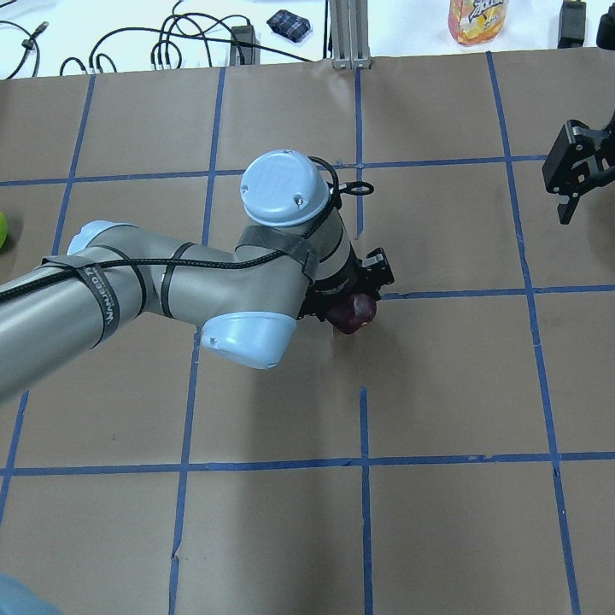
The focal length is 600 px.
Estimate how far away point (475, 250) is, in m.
0.906
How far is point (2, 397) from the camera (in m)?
0.392
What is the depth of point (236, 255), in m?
0.545
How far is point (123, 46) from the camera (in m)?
1.234
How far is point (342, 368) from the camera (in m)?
0.839
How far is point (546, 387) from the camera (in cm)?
81.3
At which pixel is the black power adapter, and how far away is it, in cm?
(245, 47), 117.7 cm
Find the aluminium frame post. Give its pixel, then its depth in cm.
(348, 19), 97.3 cm
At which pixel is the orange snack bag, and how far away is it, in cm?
(470, 21), 114.0 cm
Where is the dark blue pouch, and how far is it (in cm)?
(290, 26), 120.6 cm
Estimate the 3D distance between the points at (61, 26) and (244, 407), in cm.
98.4
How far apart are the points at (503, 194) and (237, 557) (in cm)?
65.5
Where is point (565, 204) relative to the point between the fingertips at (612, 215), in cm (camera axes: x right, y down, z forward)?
-5.1, -0.7, -2.0
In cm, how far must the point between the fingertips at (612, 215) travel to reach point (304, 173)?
29.2
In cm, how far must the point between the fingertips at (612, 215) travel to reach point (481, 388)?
32.9
